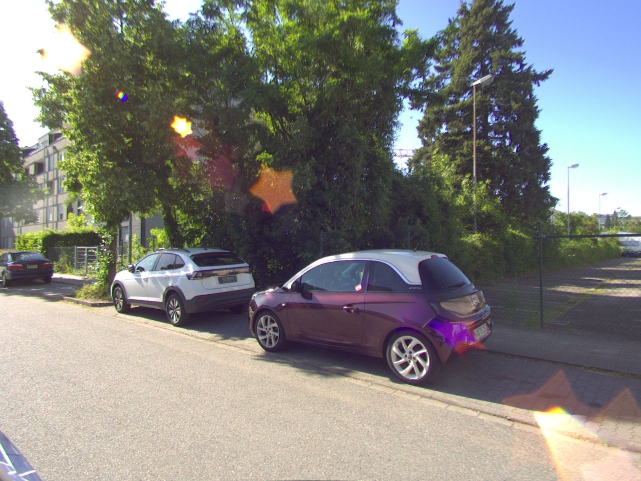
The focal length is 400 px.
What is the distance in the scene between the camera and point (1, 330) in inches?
301

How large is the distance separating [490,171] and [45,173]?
47421 millimetres

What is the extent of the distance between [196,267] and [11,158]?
18110 millimetres

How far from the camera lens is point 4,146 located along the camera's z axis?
67.5 ft

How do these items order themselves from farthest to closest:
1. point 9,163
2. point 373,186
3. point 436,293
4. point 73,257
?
1. point 73,257
2. point 9,163
3. point 373,186
4. point 436,293

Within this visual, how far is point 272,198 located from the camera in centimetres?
1213

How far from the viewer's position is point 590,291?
54.7 ft

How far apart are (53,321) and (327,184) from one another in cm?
742

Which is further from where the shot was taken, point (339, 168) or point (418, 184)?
point (418, 184)

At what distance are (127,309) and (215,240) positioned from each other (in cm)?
437

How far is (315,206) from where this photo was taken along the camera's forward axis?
439 inches

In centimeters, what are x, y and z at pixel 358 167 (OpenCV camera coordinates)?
(108, -201, 1140)

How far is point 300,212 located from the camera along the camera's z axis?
1145 centimetres

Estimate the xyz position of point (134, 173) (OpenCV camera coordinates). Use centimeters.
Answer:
(-503, -175, 1070)

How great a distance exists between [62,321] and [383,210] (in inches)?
377

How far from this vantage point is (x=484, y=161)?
1066 inches

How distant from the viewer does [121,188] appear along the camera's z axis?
10.0 m

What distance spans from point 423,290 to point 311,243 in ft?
22.5

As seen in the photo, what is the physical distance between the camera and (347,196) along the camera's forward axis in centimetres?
1161

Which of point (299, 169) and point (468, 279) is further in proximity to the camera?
point (299, 169)

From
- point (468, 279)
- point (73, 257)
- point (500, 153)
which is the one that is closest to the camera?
point (468, 279)

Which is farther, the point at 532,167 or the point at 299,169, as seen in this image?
the point at 532,167

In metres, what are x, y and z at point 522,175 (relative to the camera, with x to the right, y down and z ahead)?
(14.14, -4.44, 28.29)
